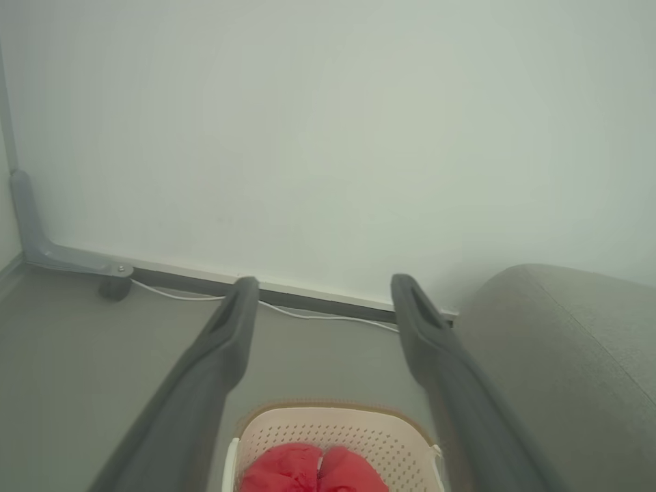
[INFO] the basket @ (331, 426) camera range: 50.0 cm
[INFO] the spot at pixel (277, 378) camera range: 66.7 cm
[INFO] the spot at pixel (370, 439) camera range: 51.7 cm
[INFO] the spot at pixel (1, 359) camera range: 53.5 cm
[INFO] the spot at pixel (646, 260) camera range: 87.2 cm
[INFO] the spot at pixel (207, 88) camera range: 58.7 cm
